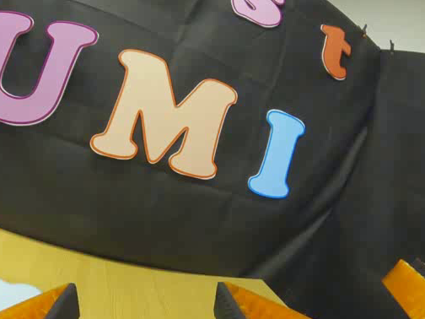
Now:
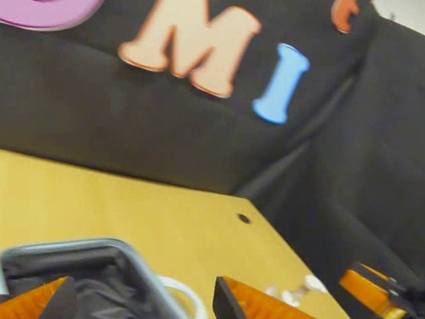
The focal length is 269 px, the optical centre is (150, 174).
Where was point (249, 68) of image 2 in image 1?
[233, 144]
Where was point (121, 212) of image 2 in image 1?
[101, 294]
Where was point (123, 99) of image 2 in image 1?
[103, 186]
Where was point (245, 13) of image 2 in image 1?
[218, 83]
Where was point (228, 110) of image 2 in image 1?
[219, 192]
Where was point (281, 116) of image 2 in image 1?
[283, 189]
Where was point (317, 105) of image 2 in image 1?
[326, 167]
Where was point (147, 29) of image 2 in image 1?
[114, 119]
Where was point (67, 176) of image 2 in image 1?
[57, 258]
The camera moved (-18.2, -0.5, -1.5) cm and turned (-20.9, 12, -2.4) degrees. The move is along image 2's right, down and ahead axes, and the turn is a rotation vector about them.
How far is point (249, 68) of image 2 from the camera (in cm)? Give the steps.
In image 1: (233, 144)
Lens distortion: too large to triangulate
Estimated depth ≈ 66.5 cm
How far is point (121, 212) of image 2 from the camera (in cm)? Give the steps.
In image 1: (101, 294)
Lens distortion: too large to triangulate
Estimated depth ≈ 62.2 cm
